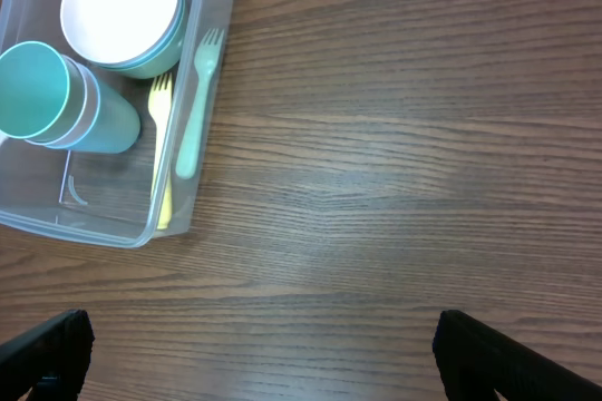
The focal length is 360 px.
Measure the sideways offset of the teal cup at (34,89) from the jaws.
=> left 19.2 cm
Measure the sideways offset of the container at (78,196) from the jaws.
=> left 19.8 cm
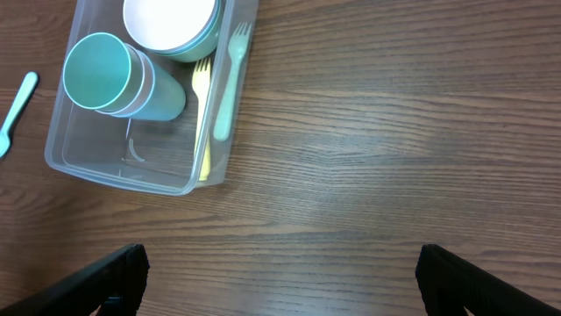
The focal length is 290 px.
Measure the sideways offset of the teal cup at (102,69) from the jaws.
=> left 19.3 cm
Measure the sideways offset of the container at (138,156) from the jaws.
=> left 19.6 cm
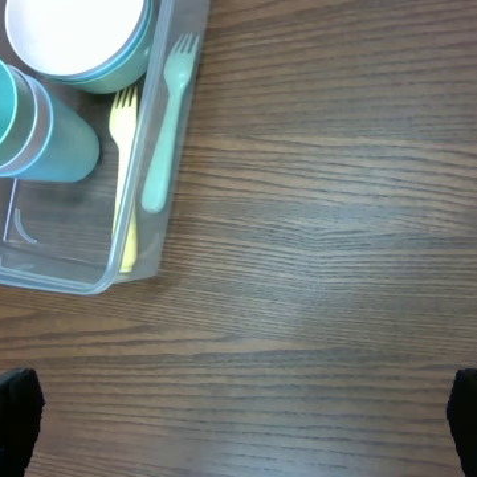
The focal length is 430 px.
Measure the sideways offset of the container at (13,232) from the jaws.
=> left 21.1 cm
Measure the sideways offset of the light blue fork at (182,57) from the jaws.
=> left 4.4 cm
